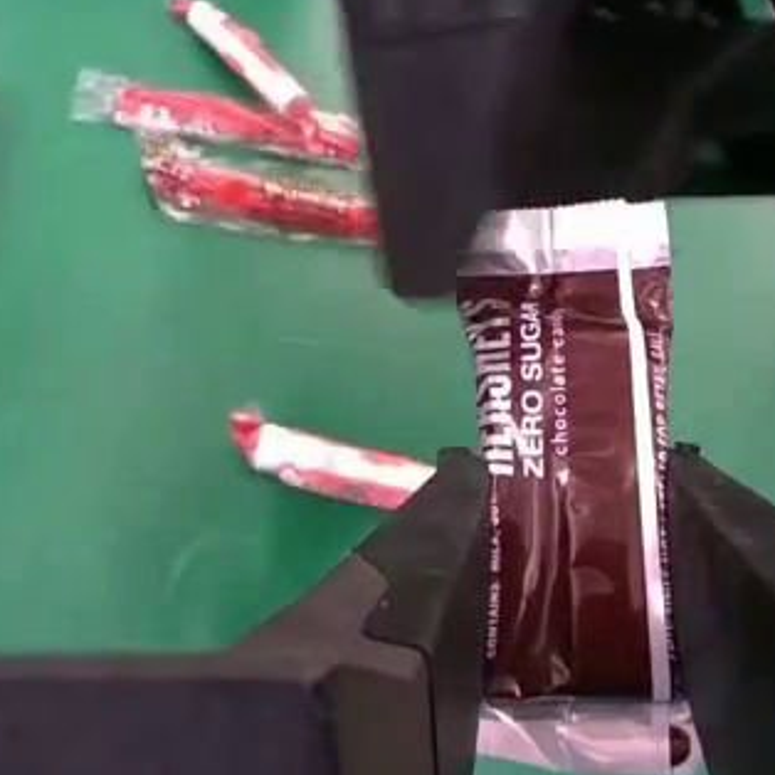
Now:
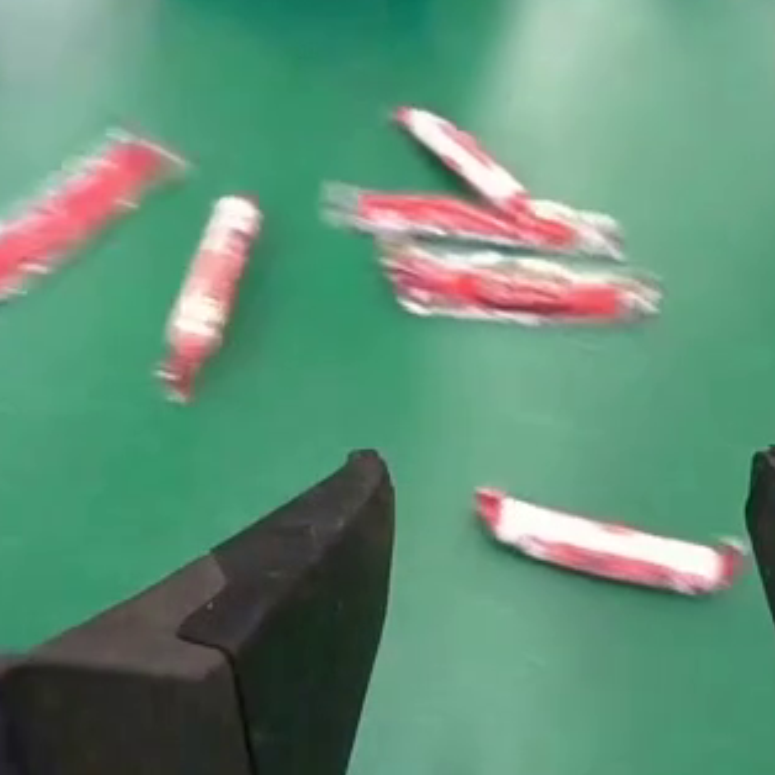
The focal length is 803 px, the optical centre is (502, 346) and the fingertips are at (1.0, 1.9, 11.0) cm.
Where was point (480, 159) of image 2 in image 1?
[265, 61]
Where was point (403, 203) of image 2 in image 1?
[171, 100]
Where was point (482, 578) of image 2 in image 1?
[228, 506]
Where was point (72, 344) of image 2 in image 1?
out of view
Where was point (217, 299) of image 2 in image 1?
out of view
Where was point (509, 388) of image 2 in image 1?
[273, 308]
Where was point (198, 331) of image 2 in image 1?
out of view
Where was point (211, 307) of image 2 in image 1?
out of view
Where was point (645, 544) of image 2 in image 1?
[411, 473]
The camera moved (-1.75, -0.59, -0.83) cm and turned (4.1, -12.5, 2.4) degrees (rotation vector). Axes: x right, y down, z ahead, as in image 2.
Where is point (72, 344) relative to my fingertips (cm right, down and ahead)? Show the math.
Same point in image 1: out of view, so can't triangulate
Estimated depth ~ 23.9 cm
Right of the camera = (x - centre x) * depth / focal length = (72 - 502) * 23.9 / 803 = -12.8 cm
Down from the camera = (y - centre y) * depth / focal length = (344 - 346) * 23.9 / 803 = -0.1 cm
Offset = (right, down, depth) - fingertips = (-12.8, -0.1, 23.9) - (1.0, 1.9, 11.0) = (-13.8, -2.0, 12.9) cm
Between the fingers? no
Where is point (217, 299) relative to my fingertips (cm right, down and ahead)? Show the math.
Same point in image 1: out of view, so can't triangulate
Estimated depth ~ 24.9 cm
Right of the camera = (x - centre x) * depth / focal length = (217 - 502) * 24.9 / 803 = -8.8 cm
Down from the camera = (y - centre y) * depth / focal length = (299 - 346) * 24.9 / 803 = -1.5 cm
Offset = (right, down, depth) - fingertips = (-8.8, -1.5, 24.9) - (1.0, 1.9, 11.0) = (-9.8, -3.4, 13.9) cm
Between the fingers? no
